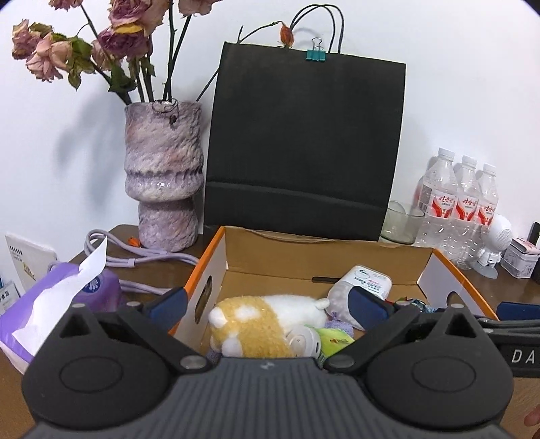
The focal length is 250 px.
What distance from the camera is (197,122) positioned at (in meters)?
0.342

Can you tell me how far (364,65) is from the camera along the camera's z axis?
26.1 cm

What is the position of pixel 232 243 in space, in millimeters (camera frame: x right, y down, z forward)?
(-49, 24, 346)

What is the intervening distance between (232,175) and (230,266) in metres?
0.129

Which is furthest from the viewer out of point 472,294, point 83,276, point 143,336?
point 472,294

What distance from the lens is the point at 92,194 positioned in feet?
1.607

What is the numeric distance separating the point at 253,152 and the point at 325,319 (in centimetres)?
22.2

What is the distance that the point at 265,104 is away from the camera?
29.9 cm

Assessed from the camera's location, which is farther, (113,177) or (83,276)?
(113,177)

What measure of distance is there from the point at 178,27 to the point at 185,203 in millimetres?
341

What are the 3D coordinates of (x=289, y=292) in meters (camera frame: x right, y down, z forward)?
(0.029, 0.088, 0.332)

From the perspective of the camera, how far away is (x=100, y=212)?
1.659ft

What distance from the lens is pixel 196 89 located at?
0.387m

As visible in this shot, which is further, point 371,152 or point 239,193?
point 239,193

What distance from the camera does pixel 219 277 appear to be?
0.319 m

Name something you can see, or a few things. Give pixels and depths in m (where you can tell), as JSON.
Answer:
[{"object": "cardboard box", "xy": [324, 257], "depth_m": 0.344}, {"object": "purple tissue pack", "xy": [51, 301]}]

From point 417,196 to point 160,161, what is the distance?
1.455ft

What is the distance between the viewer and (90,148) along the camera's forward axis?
1.471 feet
